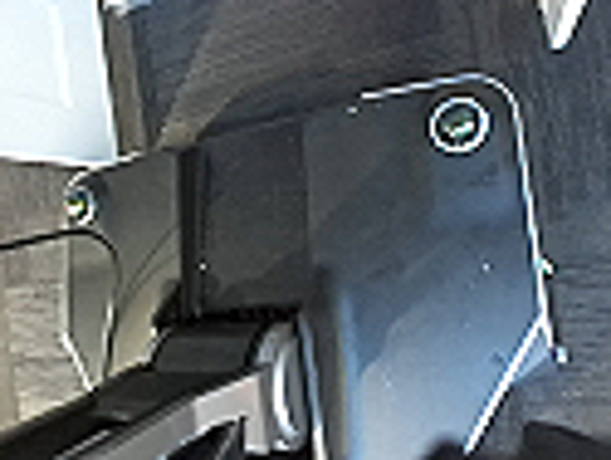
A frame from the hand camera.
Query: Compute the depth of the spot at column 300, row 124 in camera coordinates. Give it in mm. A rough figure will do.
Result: 564 mm
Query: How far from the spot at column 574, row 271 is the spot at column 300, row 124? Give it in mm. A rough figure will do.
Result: 466 mm
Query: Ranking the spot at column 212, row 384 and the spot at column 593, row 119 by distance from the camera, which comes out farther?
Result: the spot at column 593, row 119
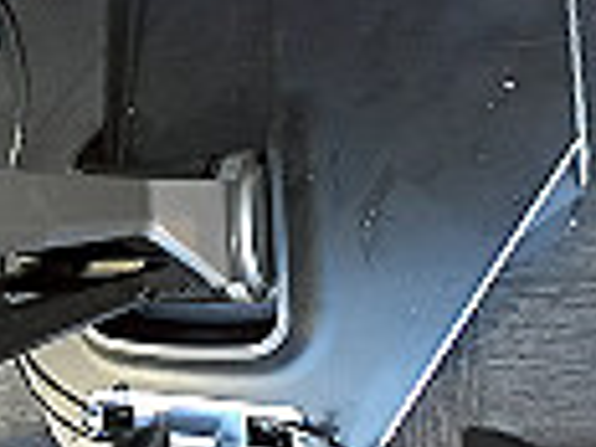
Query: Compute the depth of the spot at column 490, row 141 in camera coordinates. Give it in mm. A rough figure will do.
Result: 380 mm
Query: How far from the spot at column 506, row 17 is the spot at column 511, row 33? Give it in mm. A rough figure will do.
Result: 13 mm
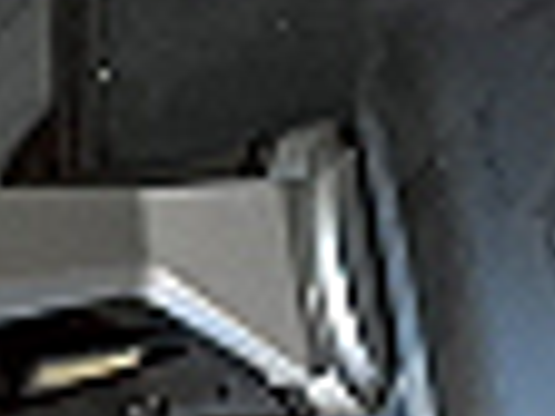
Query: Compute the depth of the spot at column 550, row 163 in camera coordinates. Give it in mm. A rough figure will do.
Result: 390 mm
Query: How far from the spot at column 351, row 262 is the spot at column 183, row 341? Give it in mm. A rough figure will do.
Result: 86 mm
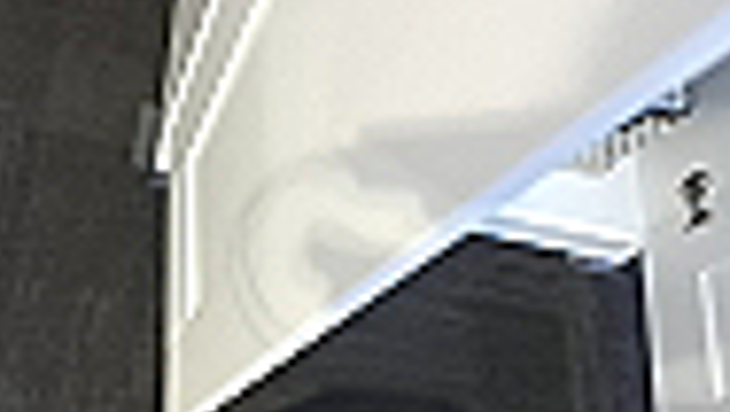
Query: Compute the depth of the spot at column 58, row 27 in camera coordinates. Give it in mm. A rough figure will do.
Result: 982 mm
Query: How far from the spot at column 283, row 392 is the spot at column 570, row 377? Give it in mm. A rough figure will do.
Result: 480 mm
